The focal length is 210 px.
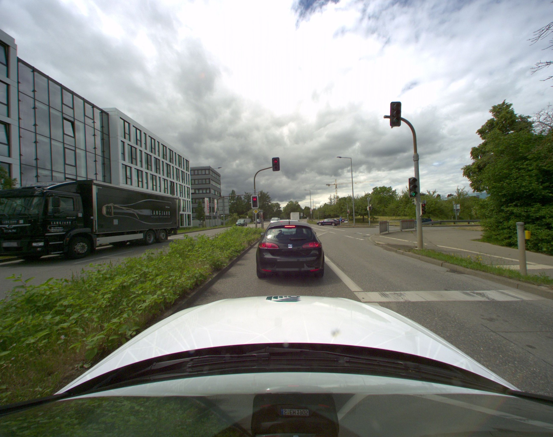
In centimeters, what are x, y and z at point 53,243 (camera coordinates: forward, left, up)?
(820, 899, -103)

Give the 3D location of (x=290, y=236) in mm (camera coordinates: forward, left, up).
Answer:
(5558, -278, -517)

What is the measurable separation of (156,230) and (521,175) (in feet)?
66.4

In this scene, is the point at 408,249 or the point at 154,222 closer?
the point at 408,249

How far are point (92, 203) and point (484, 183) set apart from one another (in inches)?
801

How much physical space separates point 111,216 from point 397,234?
60.9ft

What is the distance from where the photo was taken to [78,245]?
892 centimetres

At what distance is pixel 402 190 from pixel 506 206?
4162cm

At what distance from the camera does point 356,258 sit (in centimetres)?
763

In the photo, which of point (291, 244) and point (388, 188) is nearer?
point (291, 244)

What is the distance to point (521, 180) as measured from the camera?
30.1 feet

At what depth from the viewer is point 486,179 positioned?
11.8m

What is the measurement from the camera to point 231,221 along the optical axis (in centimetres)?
6634

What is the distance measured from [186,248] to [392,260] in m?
7.40

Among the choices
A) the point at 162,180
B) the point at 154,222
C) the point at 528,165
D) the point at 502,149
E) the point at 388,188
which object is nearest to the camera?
the point at 528,165

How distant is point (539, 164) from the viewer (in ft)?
27.3

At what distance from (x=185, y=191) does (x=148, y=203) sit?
139ft

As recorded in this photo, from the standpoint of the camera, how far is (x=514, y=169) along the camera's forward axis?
9.65 metres

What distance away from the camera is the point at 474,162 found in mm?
19989

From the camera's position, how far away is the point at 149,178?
3786 centimetres

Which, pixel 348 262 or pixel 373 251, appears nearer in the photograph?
pixel 348 262

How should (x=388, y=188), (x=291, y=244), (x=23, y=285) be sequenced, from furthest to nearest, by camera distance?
(x=388, y=188), (x=23, y=285), (x=291, y=244)

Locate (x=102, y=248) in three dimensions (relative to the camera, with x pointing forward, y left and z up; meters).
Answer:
(10.01, 8.61, -1.49)
